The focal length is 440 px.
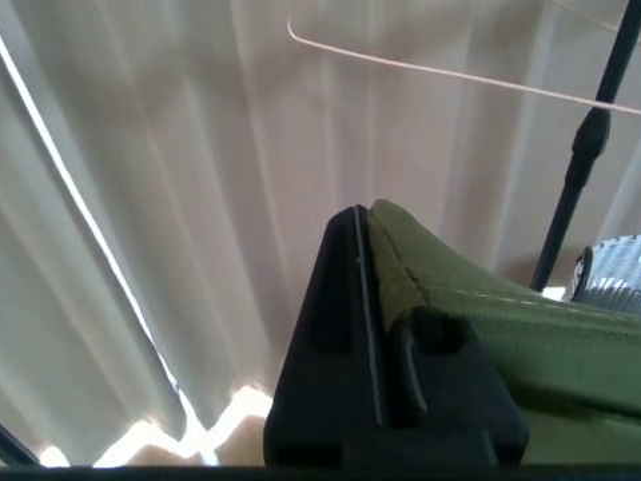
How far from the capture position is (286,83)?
2.083 ft

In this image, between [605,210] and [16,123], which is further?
[605,210]

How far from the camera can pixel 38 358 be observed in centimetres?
78.4

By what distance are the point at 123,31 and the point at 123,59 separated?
34mm

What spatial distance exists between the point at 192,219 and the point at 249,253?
11.8 cm

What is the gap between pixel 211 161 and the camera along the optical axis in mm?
654

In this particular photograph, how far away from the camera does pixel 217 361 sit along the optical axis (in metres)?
0.948

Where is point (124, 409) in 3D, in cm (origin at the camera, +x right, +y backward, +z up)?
(-43.5, -97.1, -37.6)

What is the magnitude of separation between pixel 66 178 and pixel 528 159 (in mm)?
834

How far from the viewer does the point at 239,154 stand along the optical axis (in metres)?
0.674

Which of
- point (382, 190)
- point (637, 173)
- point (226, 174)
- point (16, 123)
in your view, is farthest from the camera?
point (637, 173)

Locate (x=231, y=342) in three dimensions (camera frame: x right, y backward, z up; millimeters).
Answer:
(-188, -925, -217)

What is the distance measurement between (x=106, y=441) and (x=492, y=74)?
3.642 ft

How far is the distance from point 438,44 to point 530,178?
406 mm

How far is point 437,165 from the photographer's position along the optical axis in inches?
32.04

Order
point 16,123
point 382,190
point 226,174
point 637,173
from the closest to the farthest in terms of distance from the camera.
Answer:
1. point 16,123
2. point 226,174
3. point 382,190
4. point 637,173

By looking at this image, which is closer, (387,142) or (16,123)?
(16,123)

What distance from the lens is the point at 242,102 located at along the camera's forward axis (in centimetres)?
63.4

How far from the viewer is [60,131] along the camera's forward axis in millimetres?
565

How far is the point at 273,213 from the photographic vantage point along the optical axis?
2.516 ft

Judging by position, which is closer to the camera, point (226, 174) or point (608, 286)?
point (226, 174)

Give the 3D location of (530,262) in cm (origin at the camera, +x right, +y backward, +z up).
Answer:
(54.9, -110.6, -5.7)

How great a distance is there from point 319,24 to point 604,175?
800 mm
